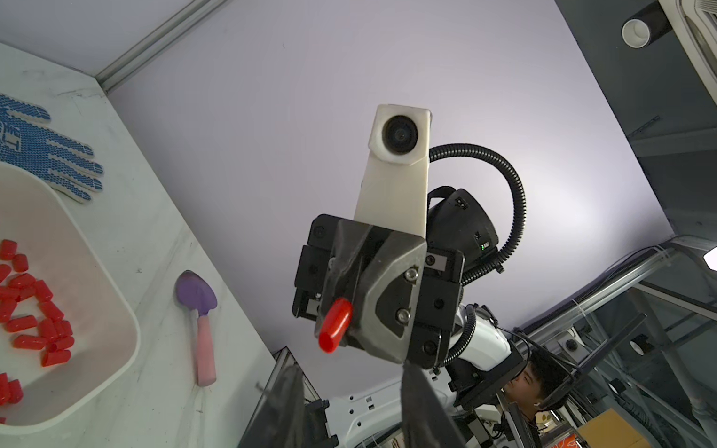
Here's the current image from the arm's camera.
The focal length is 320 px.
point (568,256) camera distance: 76.5 centimetres.
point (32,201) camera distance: 36.1 centimetres.
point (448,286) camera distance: 19.6 centimetres.
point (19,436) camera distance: 29.3 centimetres.
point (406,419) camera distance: 8.4 centimetres.
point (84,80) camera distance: 63.5 centimetres.
